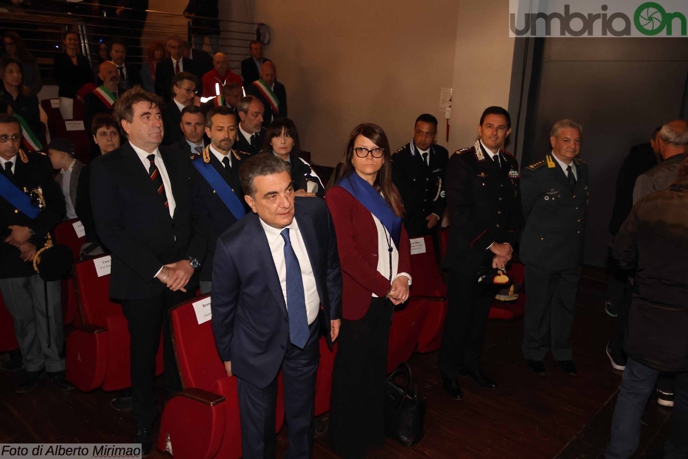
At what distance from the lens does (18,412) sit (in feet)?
9.99

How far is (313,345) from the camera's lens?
2.31 m

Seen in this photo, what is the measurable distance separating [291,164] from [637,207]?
2060 millimetres

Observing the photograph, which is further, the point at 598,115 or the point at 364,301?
the point at 598,115

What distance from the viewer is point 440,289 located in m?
4.00

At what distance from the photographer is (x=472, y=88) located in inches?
227

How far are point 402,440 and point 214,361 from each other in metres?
1.08

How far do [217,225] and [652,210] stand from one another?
87.5 inches

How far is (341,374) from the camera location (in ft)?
8.62

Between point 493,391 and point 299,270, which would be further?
point 493,391

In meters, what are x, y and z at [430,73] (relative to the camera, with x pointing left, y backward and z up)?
(-1.10, -6.82, 1.98)

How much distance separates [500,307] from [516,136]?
2.48 meters

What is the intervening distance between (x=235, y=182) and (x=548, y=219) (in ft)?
6.57

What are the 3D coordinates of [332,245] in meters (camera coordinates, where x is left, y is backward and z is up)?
(0.05, -2.37, -0.07)

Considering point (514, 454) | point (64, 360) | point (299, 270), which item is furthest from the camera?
point (64, 360)

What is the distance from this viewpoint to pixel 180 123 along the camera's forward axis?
4223 millimetres

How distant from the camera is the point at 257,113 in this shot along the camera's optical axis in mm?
4363

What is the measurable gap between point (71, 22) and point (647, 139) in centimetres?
839

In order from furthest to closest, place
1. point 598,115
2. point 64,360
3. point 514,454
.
point 598,115 → point 64,360 → point 514,454

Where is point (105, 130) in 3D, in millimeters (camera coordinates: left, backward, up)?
(1624, -3656, 674)

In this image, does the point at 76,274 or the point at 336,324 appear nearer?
the point at 336,324

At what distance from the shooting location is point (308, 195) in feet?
9.50

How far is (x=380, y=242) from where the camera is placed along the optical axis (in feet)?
8.43
